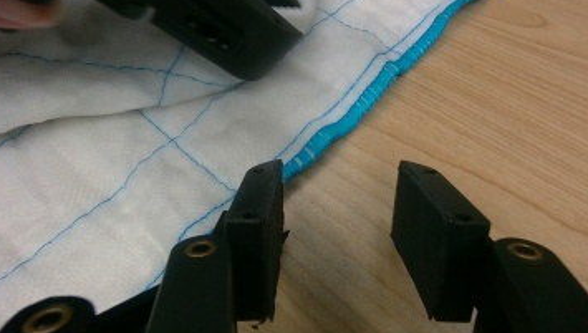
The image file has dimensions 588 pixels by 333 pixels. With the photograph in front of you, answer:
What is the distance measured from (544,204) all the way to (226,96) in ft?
0.396

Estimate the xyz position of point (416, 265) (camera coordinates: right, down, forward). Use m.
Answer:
(0.028, 0.023, 0.081)

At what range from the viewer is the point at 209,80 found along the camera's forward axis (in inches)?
5.68

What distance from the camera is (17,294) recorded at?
0.347ft

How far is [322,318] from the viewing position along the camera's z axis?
101 mm

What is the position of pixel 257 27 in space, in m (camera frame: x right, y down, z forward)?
(-0.012, -0.046, 0.121)

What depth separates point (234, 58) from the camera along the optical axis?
0.129 m

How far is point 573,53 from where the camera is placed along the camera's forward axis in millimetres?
154

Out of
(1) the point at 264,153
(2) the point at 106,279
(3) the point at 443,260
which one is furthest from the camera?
(1) the point at 264,153

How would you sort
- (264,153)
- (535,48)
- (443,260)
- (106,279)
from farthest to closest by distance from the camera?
(535,48) → (264,153) → (106,279) → (443,260)

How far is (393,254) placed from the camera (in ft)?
0.361

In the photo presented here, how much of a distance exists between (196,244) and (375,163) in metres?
0.076

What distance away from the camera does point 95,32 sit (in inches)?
6.10

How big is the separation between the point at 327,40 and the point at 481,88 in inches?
2.64

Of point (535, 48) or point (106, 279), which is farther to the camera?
point (535, 48)

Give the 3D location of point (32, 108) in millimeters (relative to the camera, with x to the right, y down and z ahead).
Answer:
(-99, -22, 138)

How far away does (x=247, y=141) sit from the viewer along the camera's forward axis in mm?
133

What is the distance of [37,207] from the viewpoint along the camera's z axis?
0.395 ft

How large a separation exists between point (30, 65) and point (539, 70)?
0.691 feet

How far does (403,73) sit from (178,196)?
0.331ft

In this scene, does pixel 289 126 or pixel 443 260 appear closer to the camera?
pixel 443 260

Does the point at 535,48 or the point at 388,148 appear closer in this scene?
the point at 388,148

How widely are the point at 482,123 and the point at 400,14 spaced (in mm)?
66
